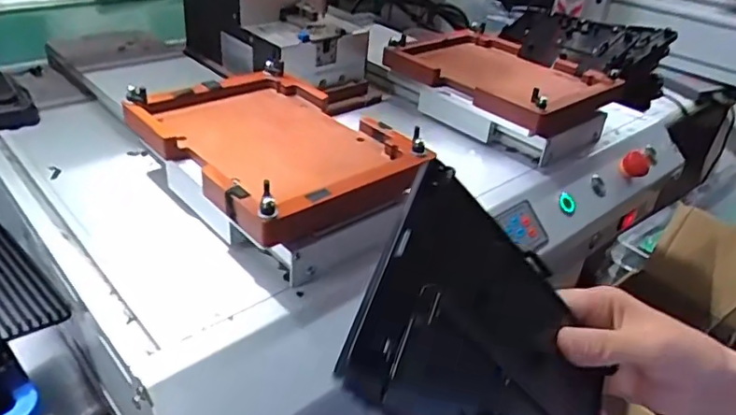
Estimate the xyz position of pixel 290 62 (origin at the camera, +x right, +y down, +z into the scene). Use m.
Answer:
(-0.081, -0.153, 0.607)

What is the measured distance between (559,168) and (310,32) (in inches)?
11.70

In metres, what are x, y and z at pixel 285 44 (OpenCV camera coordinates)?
(-0.086, -0.169, 0.596)

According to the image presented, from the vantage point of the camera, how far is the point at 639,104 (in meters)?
0.888

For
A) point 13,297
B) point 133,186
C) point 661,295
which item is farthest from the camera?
point 661,295

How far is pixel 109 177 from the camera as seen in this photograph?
53.5 cm

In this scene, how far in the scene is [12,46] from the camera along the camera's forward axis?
143.5 cm

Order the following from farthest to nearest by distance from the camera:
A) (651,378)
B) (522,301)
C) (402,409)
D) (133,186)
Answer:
(133,186) → (651,378) → (522,301) → (402,409)

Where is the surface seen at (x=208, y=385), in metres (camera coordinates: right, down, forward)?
(-0.094, 0.105, 0.341)

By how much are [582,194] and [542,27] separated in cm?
37.5

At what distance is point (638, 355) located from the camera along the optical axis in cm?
34.3

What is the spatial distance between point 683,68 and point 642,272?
43.3 centimetres

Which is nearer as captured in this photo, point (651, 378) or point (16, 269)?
point (651, 378)

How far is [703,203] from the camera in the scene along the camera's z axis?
1033 mm

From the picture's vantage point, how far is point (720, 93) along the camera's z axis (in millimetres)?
1136

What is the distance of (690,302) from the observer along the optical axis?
0.797m

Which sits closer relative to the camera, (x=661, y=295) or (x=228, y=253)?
(x=228, y=253)

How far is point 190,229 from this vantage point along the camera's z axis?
46.3 centimetres

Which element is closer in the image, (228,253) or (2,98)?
(228,253)

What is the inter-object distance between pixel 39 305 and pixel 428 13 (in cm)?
64.3

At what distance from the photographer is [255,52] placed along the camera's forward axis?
0.608 metres

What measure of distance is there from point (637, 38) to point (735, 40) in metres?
0.327

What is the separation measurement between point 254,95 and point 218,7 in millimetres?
166
